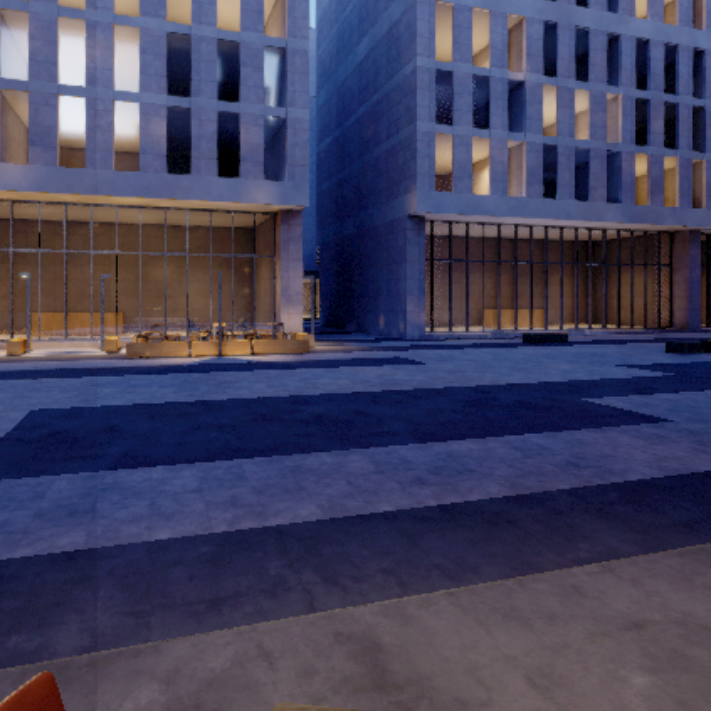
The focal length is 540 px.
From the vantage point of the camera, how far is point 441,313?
1364 inches

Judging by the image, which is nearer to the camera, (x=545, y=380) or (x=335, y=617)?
(x=335, y=617)

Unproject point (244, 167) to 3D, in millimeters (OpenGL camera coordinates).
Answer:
(-4695, 7971, -21608)

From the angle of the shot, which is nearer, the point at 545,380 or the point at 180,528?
the point at 180,528

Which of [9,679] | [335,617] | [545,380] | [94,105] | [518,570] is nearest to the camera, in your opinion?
[9,679]

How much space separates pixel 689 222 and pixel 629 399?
25125 millimetres

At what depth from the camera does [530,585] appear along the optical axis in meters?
3.14

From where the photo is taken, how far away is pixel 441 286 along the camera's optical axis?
34.5 meters

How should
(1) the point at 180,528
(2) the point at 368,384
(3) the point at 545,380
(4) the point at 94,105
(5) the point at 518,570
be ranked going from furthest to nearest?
(4) the point at 94,105, (3) the point at 545,380, (2) the point at 368,384, (1) the point at 180,528, (5) the point at 518,570

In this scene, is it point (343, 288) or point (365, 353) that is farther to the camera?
point (343, 288)

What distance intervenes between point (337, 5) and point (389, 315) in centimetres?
2187

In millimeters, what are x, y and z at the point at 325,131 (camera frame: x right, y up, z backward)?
(-2193, 15934, -36548)

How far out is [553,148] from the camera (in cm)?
2797

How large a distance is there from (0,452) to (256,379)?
6807mm

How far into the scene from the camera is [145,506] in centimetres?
510

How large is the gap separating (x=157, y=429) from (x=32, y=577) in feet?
14.1

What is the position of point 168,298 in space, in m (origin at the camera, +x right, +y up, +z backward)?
(-10.24, 3.21, -28.50)

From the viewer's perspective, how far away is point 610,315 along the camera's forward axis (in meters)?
37.8

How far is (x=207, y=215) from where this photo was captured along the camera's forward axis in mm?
25159

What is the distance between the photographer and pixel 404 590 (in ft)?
12.5

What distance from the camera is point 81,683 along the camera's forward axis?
2.25m

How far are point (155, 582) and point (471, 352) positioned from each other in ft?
57.4

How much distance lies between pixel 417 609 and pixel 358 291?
2939cm
